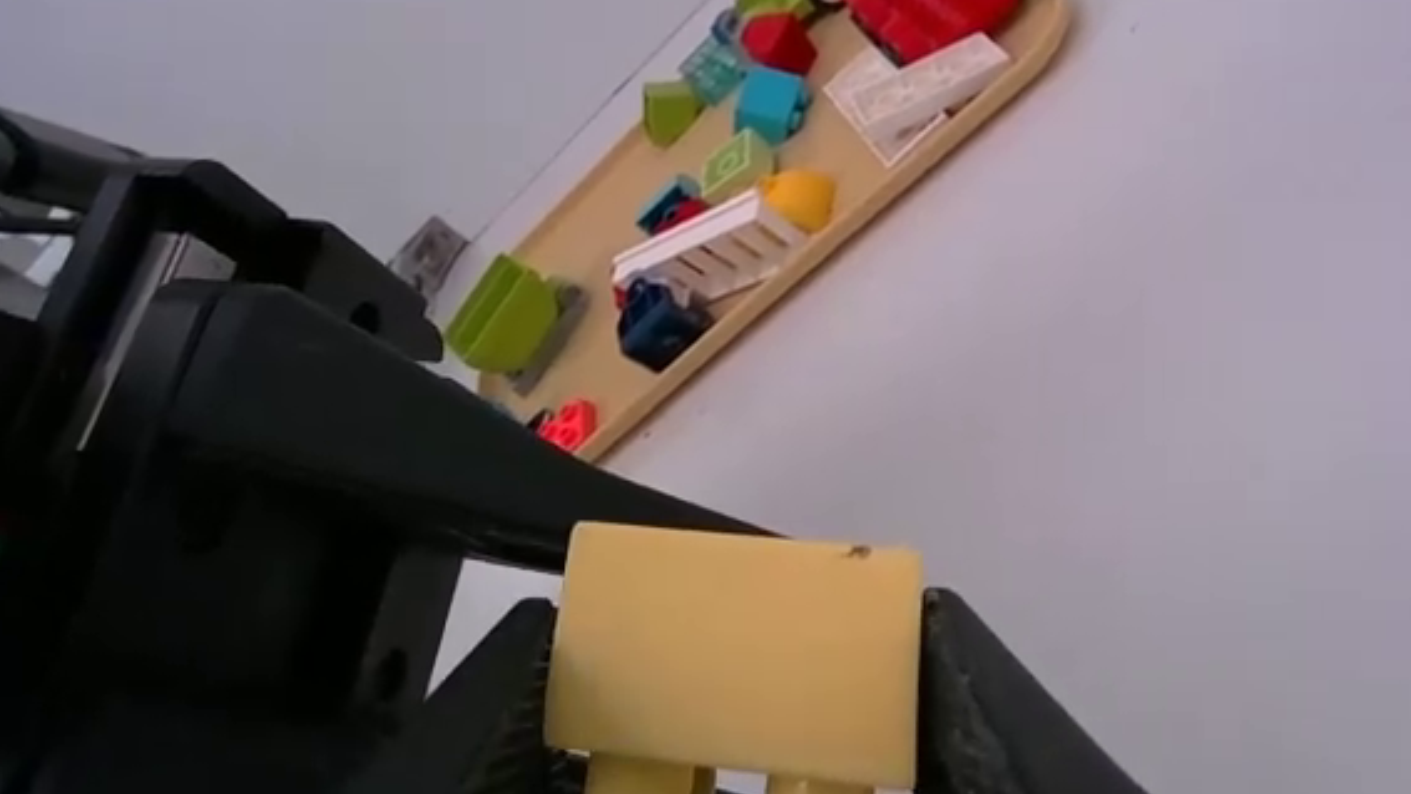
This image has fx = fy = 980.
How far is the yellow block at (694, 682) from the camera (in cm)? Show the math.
Actual size ≈ 3.2 cm
Endpoints: (548, 669), (917, 702)
Apparent size = √((917 − 548)² + (702 − 669)²) = 370 px
Depth = focal length × actual size ÷ apparent size = 980 × 3.2 ÷ 370 = 8.5 cm
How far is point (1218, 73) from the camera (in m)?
0.32
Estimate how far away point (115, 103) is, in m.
0.73
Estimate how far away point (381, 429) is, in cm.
10.6
